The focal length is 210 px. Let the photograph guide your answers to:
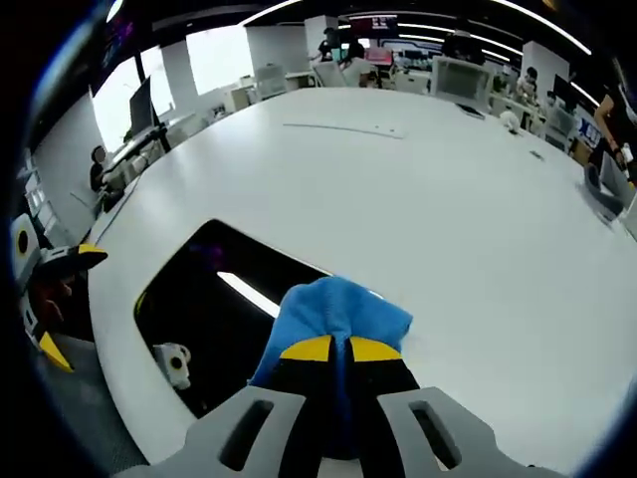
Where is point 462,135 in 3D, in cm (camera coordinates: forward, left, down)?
(35.6, -29.0, -24.1)

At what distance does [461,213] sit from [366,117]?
0.363 m

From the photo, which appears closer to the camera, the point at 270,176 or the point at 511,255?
the point at 511,255

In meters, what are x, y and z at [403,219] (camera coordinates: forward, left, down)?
(0.202, -0.072, -0.025)

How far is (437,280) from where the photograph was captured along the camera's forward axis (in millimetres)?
155

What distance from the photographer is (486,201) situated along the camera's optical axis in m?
0.213

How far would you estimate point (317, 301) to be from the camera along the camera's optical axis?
130 millimetres

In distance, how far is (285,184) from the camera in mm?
262

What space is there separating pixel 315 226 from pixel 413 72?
2.925 m

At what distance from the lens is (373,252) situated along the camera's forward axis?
0.590 ft

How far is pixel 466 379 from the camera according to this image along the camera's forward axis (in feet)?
0.331

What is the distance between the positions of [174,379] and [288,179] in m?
0.264

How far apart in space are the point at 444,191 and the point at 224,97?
5.169 meters

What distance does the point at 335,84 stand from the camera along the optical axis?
155.7cm

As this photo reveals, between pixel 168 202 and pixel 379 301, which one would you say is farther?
pixel 168 202

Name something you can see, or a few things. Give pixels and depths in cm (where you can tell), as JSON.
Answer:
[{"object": "table", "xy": [448, 189], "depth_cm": 23.0}, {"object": "mirror", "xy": [205, 289]}, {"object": "cloth", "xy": [332, 306], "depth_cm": 12.3}]

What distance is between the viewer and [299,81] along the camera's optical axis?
3027mm

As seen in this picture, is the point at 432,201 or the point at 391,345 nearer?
the point at 391,345
